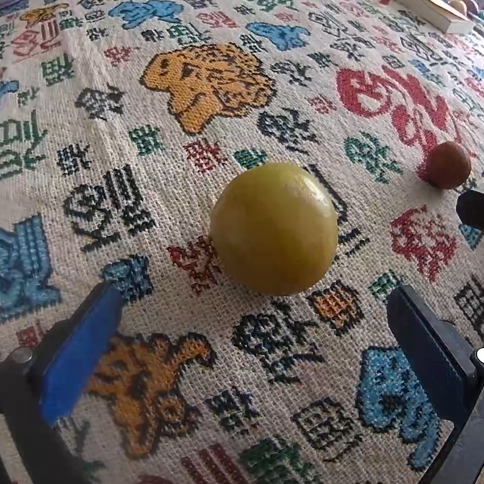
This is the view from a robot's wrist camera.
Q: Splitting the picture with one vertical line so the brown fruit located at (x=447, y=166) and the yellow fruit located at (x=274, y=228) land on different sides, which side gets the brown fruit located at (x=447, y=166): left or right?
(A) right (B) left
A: A
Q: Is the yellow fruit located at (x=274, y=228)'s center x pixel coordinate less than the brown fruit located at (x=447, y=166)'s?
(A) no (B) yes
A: B
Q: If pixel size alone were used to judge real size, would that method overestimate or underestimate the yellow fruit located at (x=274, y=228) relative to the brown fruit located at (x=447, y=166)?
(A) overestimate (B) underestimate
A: A
